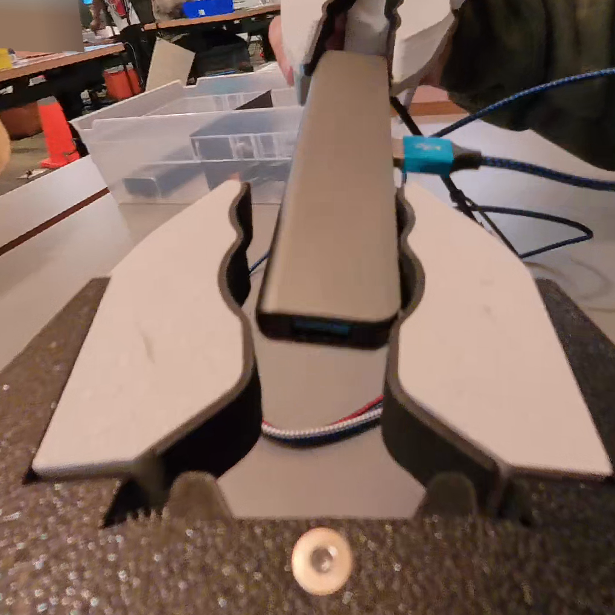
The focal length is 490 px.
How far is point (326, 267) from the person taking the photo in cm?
10.0

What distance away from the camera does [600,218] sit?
0.368m

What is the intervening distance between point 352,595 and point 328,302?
5.1cm

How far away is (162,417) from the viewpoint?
0.071 m

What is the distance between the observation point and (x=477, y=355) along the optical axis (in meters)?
0.078

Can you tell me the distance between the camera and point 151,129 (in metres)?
0.475

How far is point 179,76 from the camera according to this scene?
10.953 ft

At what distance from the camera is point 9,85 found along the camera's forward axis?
5.855 ft

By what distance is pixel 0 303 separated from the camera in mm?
414

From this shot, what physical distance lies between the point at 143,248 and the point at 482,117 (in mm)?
297

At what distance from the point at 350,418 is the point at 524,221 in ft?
0.797

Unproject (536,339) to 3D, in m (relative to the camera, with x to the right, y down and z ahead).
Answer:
(0.037, 0.004, 0.080)

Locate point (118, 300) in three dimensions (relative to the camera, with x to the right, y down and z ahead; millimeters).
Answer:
(-33, -2, 88)

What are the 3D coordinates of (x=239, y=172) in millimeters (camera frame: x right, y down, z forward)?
(-69, -142, 483)

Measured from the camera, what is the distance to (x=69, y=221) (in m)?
0.546
